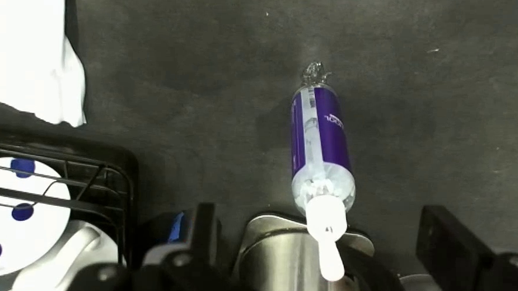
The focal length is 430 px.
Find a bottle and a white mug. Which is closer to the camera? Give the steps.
Bottle: pixel (322, 176), depth ~ 30.8 cm
White mug: pixel (85, 247), depth ~ 45.3 cm
Comparison: 30.8 < 45.3
Closer to the camera: bottle
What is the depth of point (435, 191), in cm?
48.5
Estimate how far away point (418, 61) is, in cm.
39.6
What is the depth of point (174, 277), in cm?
10.9
